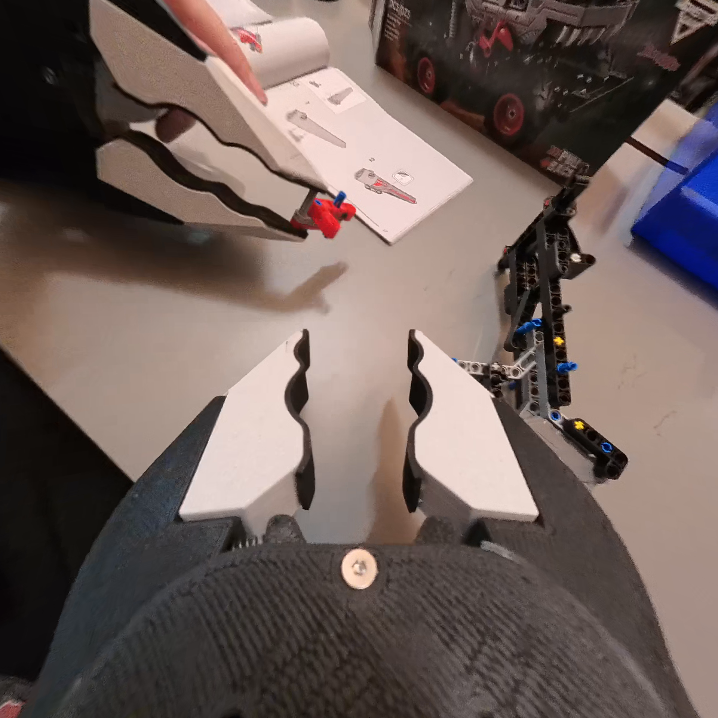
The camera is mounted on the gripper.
Please report the distance between the lens and the open instruction booklet located at (388, 163).
(A) 27.3 centimetres (B) 16.2 centimetres (C) 78.0 centimetres (D) 46.2 centimetres
-> A
Need depth of the point at (327, 495) from the camera.
(A) 16.3 centimetres (B) 8.3 centimetres (C) 4.3 centimetres
-> A
Camera-wise, the point at (516, 426) or the dark set box located at (543, 69), which is closer?
(A) the point at (516, 426) (B) the dark set box located at (543, 69)
-> A
